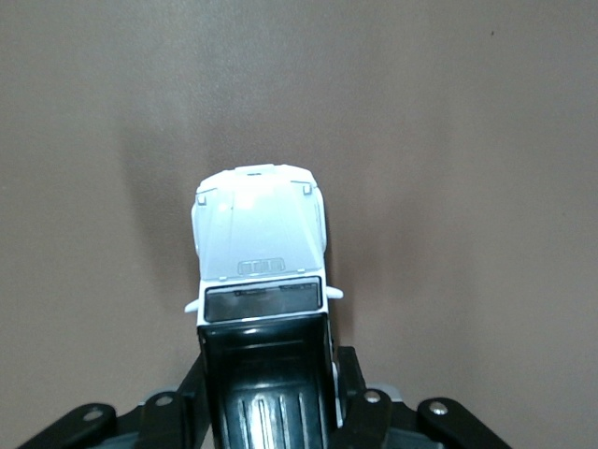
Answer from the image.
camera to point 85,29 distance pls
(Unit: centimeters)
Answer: 14.9cm
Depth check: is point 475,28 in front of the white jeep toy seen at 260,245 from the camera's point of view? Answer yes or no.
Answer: no
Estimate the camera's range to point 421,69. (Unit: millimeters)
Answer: 159mm
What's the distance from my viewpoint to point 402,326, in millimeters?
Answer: 173mm
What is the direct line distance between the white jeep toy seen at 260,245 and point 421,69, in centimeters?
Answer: 10.6cm
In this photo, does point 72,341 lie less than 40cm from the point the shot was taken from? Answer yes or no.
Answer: yes
